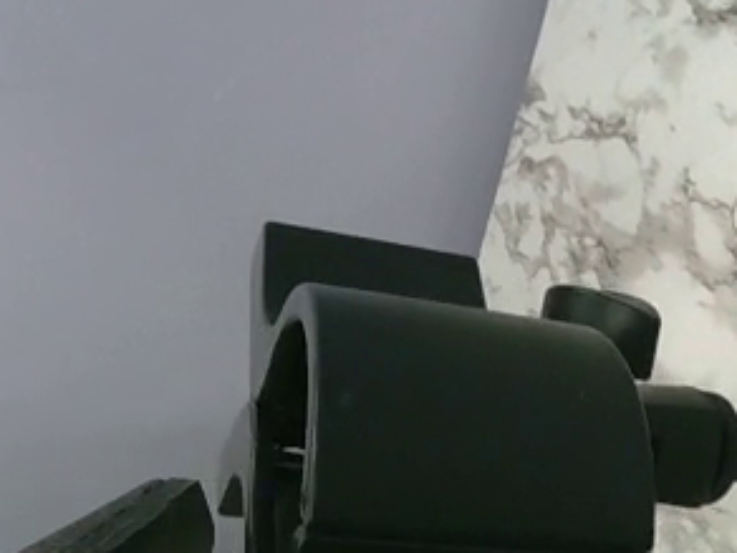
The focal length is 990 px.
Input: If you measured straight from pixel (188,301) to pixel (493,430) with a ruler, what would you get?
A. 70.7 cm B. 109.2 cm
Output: A
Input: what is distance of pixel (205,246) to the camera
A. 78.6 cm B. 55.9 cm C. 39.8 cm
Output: A
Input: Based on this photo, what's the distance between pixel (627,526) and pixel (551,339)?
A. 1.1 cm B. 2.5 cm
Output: B
